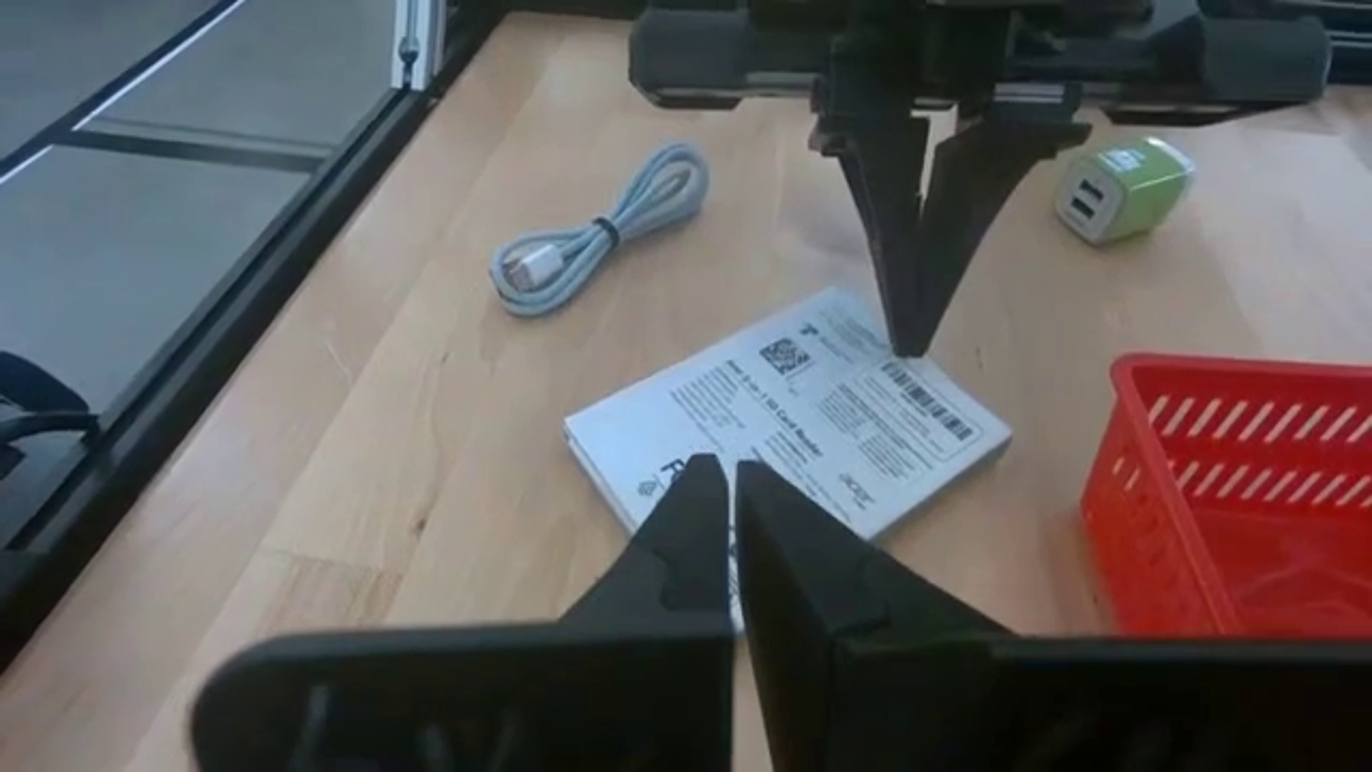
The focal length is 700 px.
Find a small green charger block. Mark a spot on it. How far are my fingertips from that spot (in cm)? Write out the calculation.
Where the fingertips would meet: at (750, 506), depth ≈ 10.9 cm
Small green charger block: at (1126, 183), depth ≈ 28.1 cm
Ahead = object depth − fingertip depth = 28.1 − 10.9 = 17.2 cm
Right of the fingertips ≈ 16.9 cm
Down from the fingertips ≈ -10.1 cm
Total distance = √(ahead² + right² + down²) = √(17.2² + 16.9² + (-10.1)²) = 26.1 cm
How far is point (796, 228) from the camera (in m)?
0.309
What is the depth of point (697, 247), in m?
0.299
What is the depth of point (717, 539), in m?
0.077
